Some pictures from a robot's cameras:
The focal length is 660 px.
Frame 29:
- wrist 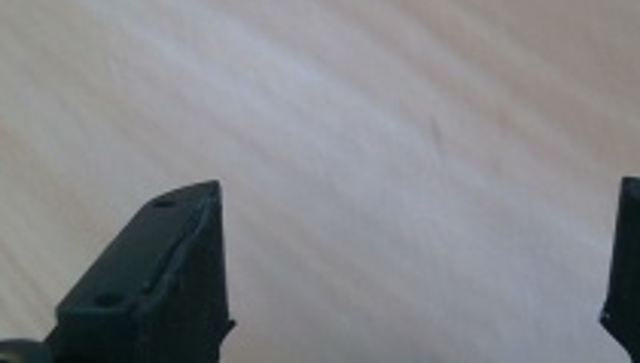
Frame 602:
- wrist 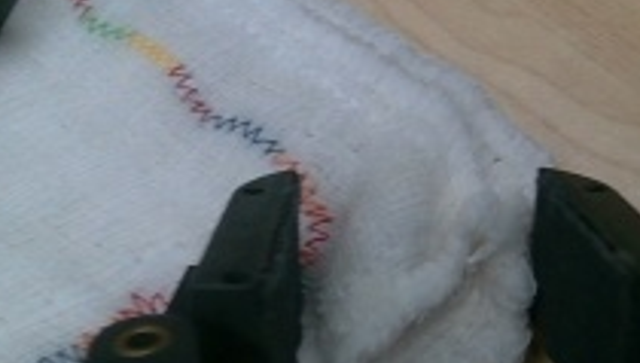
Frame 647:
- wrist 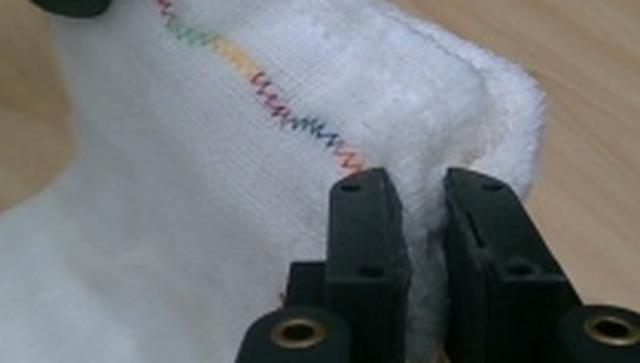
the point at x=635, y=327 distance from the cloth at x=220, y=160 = 7.9 centimeters
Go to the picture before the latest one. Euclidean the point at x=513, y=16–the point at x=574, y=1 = 1.3 centimeters
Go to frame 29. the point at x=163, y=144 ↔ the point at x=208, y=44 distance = 3.1 centimeters
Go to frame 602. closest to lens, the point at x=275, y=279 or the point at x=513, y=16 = the point at x=275, y=279
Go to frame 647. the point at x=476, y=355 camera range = 7.7 centimeters
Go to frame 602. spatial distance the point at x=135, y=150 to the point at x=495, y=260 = 5.7 centimeters
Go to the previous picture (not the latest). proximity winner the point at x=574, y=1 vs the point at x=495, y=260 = the point at x=495, y=260
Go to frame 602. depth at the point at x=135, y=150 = 10.4 centimeters
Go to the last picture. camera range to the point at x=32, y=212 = 22.5 centimeters
